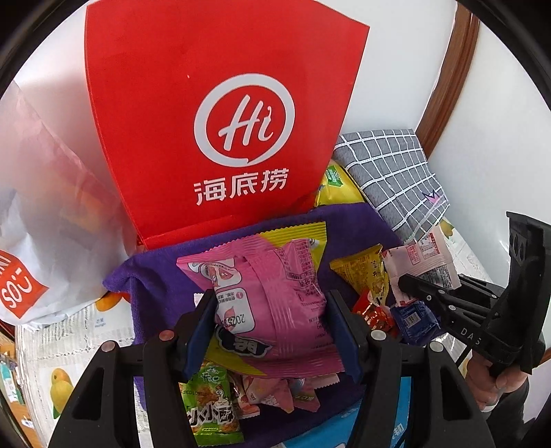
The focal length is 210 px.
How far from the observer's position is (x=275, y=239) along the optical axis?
138 millimetres

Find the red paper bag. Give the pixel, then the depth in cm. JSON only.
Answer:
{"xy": [220, 113], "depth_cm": 13.1}

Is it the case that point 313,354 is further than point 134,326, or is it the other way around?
point 134,326

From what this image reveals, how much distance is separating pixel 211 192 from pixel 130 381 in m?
0.168

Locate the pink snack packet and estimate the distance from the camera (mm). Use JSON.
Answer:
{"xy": [272, 296], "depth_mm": 95}

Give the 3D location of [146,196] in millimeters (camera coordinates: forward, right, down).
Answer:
(156, -107, -37)

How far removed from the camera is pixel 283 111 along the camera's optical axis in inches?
5.99

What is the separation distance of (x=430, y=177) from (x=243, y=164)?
50.5 cm

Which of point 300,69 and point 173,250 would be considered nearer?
point 300,69

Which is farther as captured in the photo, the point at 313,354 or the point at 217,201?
the point at 217,201

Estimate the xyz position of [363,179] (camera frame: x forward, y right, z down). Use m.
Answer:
(0.296, 0.141, -0.093)

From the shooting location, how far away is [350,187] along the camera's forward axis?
30.5 centimetres

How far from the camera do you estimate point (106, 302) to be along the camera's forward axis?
183 millimetres

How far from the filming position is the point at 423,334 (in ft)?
0.559

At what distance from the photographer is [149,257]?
7.61 inches

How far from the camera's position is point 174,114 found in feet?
0.378

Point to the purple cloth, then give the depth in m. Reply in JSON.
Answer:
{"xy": [155, 276], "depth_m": 0.197}

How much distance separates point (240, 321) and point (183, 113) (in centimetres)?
13.5

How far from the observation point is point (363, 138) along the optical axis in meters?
0.331

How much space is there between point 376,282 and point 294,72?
0.219 metres
